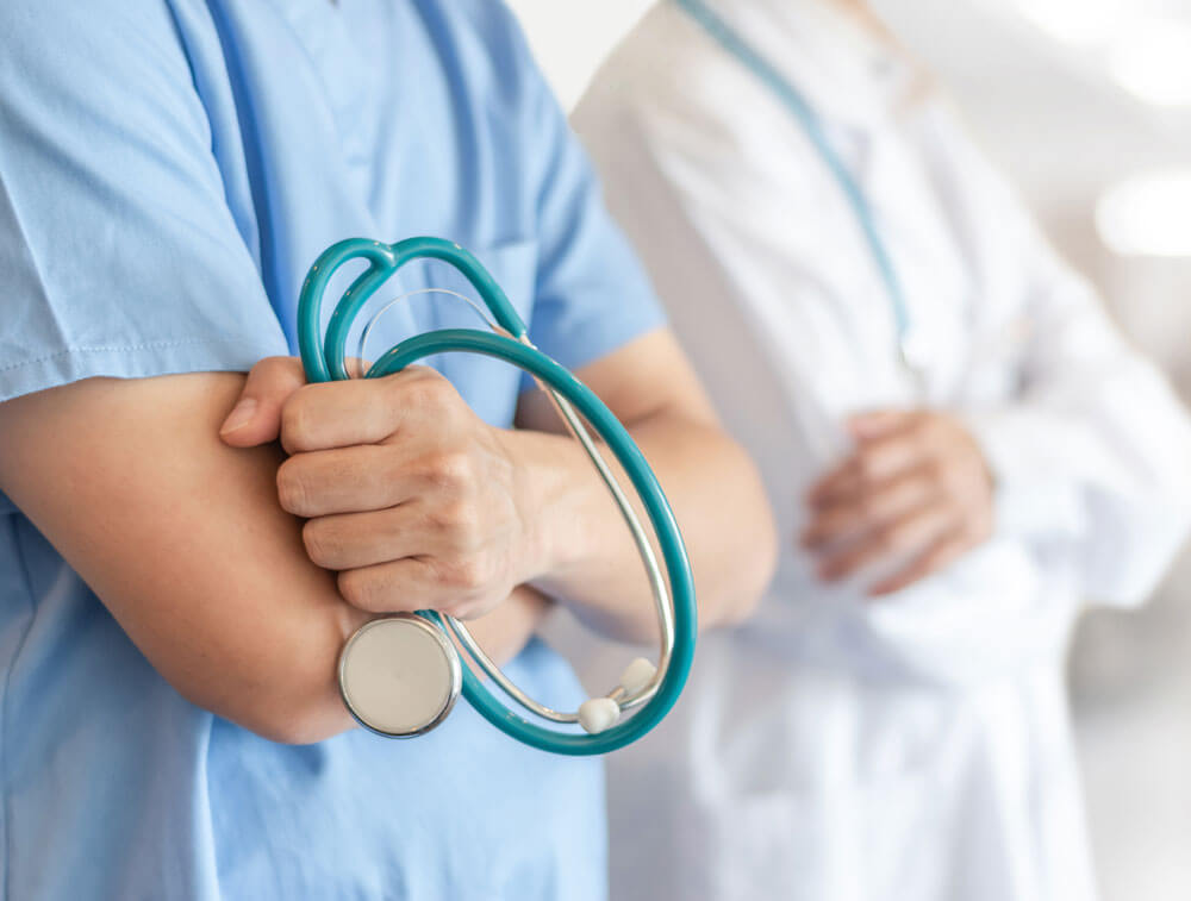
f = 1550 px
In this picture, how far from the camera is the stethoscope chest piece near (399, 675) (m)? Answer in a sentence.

From the viewpoint of this photo, the stethoscope chest piece near (399, 675) is 0.565 metres away.

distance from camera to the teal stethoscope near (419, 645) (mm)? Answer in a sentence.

The teal stethoscope near (419, 645) lies at roughly 563 millimetres from the camera.

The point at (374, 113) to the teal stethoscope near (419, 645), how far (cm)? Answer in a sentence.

Taking depth into account, the point at (374, 113) and the teal stethoscope near (419, 645) are 26.3 centimetres apart.

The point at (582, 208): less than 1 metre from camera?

yep

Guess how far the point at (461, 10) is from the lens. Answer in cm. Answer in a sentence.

The camera is separated from the point at (461, 10) by 76.1 centimetres.

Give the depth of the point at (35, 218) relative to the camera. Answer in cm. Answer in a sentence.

The estimated depth of the point at (35, 218) from the camera is 54.3 centimetres.

